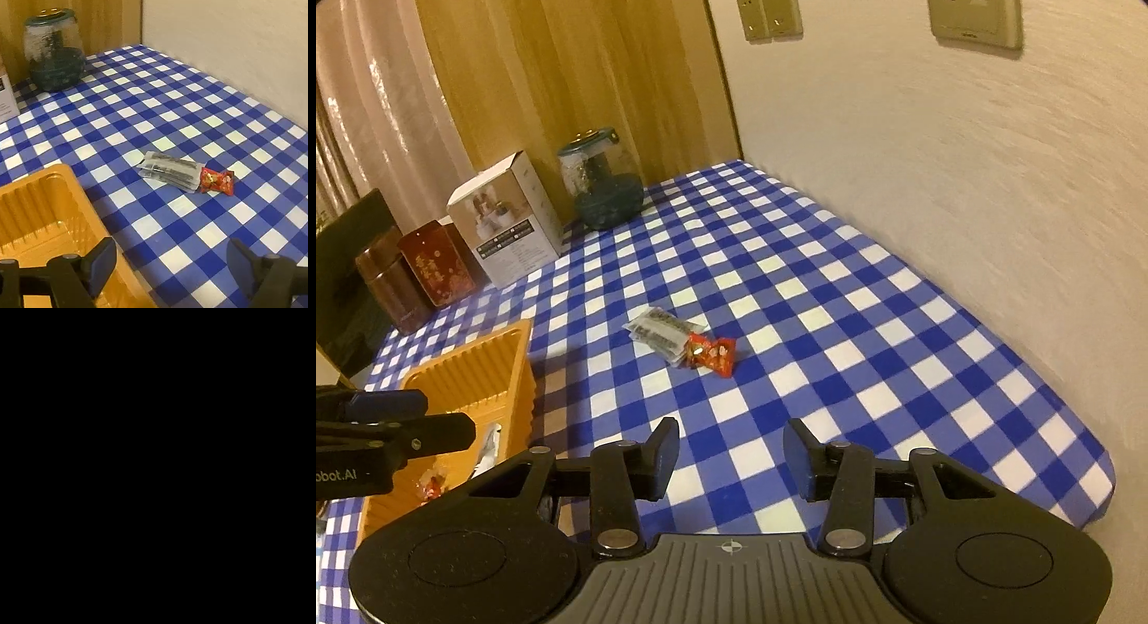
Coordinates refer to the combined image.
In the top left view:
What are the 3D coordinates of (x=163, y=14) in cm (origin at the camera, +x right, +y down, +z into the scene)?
(1.9, -33.9, 64.8)

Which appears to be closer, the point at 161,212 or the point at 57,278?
the point at 57,278

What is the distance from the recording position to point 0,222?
29.2cm

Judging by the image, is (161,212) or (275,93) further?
(275,93)

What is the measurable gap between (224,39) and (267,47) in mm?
97

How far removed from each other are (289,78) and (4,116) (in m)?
0.525

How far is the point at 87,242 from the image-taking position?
0.274m

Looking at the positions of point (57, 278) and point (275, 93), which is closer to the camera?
point (57, 278)

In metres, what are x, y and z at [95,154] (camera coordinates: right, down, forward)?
(-0.087, 0.000, 0.424)

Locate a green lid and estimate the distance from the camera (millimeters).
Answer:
[41,20], 468 millimeters

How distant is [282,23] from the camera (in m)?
0.441

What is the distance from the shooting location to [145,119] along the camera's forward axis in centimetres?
48.7

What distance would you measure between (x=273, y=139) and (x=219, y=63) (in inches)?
8.83

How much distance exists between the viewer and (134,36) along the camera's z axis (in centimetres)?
73.7

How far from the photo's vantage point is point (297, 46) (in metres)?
0.438

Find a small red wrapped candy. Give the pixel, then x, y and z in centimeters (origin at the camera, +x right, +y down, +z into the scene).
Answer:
(217, 181), at (8.0, 3.5, 35.8)

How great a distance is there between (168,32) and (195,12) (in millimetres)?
107

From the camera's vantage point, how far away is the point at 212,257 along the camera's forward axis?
298 millimetres

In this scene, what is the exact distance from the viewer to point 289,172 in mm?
394
